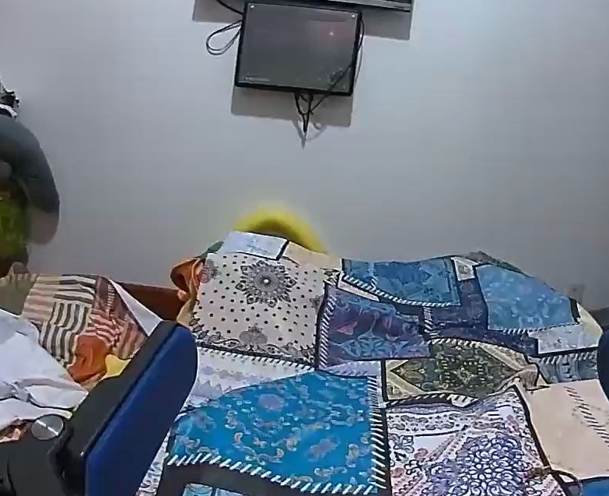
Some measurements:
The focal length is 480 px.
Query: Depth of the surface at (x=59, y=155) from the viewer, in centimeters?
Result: 165.3 cm
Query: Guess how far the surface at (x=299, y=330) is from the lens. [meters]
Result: 0.805 m
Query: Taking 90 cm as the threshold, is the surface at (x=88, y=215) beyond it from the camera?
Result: yes
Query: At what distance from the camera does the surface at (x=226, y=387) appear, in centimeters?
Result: 71.2 cm
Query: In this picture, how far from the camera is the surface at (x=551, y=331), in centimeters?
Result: 85.1 cm
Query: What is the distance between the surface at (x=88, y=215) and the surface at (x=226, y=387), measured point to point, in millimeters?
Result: 1279 mm
